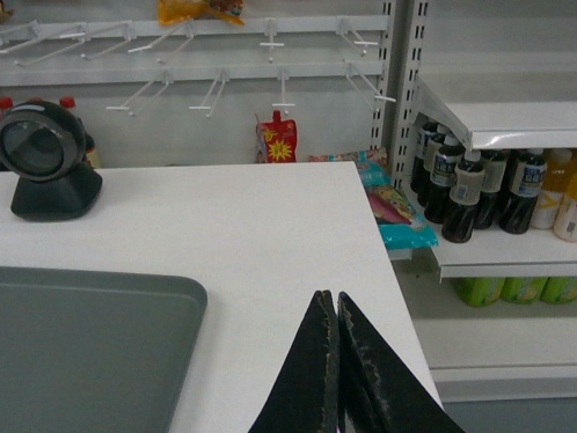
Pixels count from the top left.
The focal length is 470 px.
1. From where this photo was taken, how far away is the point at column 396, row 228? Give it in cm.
Close to 90.1 centimeters.
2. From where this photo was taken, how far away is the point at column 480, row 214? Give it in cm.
Close to 102.1 centimeters.
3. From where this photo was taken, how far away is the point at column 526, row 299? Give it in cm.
Close to 117.1 centimeters.
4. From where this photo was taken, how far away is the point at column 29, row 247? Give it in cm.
Close to 50.6 centimeters.
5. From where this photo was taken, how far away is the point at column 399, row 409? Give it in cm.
Close to 6.9 centimeters.
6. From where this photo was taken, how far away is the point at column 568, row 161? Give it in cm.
Close to 95.9 centimeters.
